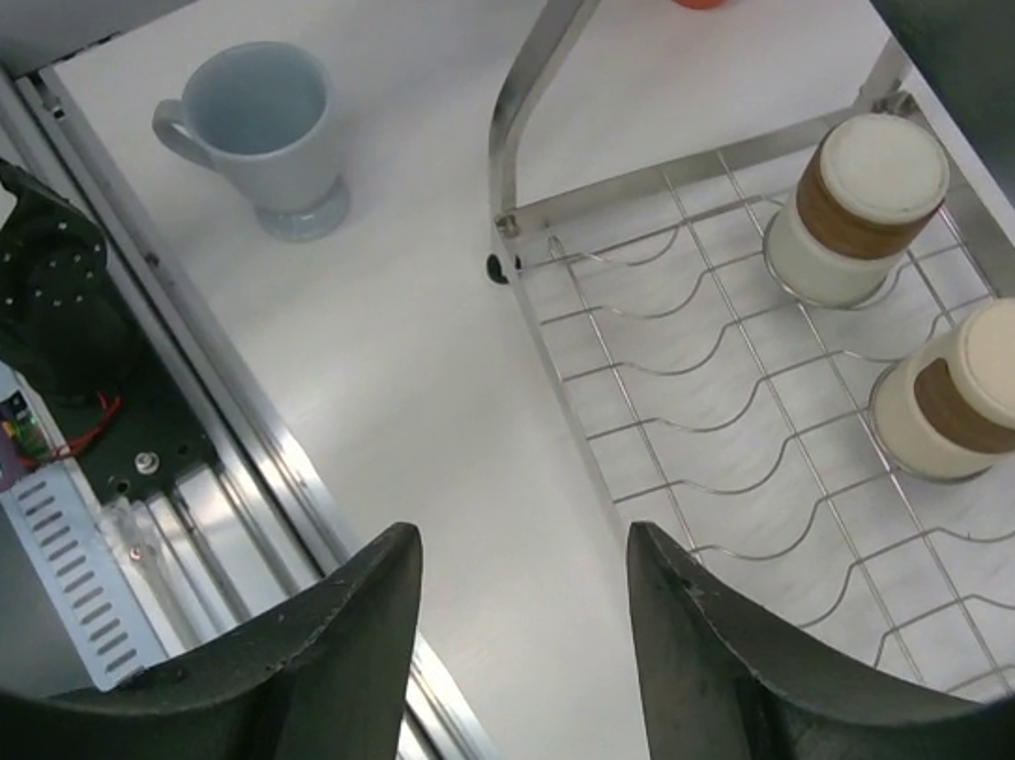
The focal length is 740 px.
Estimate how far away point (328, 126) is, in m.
0.42
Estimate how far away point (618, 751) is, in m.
0.40
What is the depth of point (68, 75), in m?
0.54
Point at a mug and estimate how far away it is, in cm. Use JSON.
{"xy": [251, 120], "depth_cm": 45.4}
